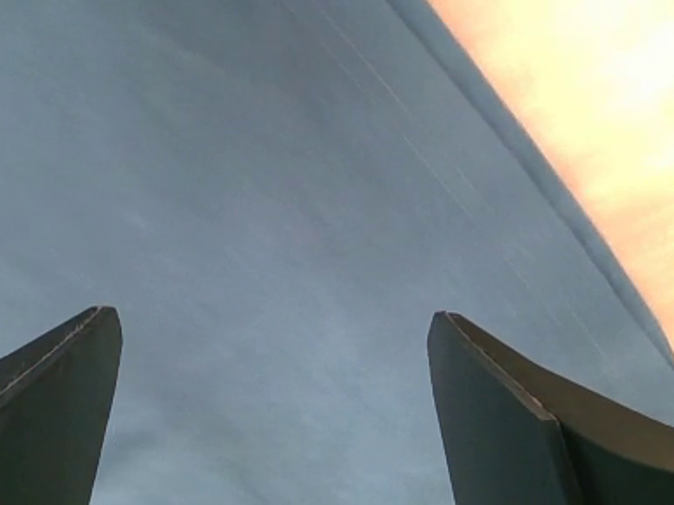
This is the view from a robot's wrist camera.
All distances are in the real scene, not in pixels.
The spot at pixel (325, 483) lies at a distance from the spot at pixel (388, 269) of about 0.099 meters.
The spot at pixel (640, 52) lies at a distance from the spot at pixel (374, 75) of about 0.074 meters.
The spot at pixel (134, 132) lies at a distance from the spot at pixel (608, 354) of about 0.175 meters.
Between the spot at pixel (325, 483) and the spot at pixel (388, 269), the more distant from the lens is the spot at pixel (325, 483).
